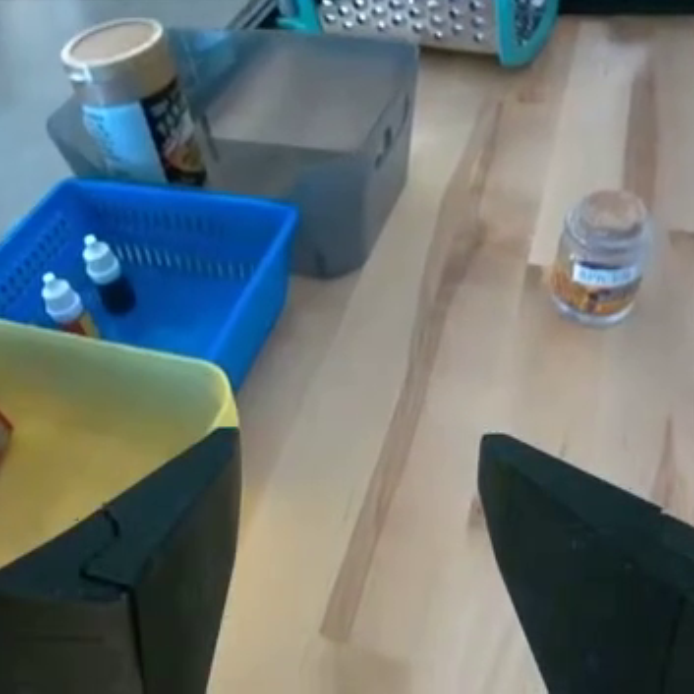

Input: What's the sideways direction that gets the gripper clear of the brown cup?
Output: Right
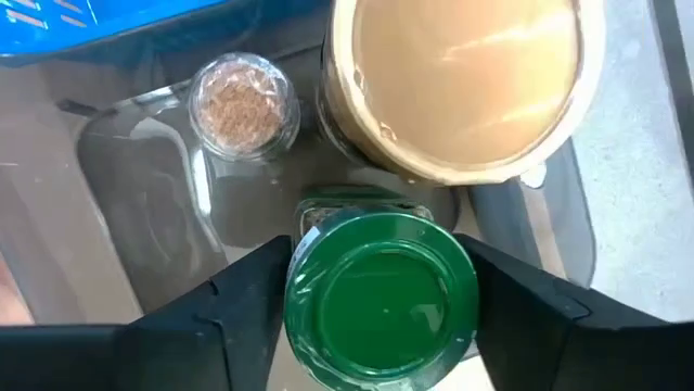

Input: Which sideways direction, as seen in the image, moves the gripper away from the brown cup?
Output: Left
